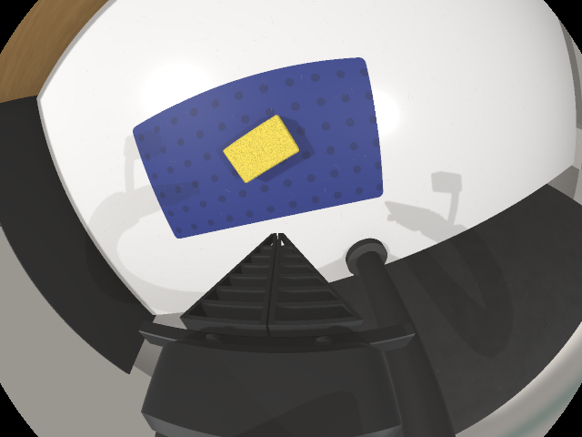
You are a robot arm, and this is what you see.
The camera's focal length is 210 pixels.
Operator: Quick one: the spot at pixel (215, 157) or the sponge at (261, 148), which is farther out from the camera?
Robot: The spot at pixel (215, 157).
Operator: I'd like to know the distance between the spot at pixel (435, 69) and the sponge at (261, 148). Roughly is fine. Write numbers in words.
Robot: Thirty-five centimetres.
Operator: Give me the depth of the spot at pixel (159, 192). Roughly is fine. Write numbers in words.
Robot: Thirty-five centimetres.
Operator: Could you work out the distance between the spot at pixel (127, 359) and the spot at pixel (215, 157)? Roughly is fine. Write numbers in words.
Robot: Sixty-two centimetres.
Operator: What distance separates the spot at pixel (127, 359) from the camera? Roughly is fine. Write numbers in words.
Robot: Thirty-seven centimetres.
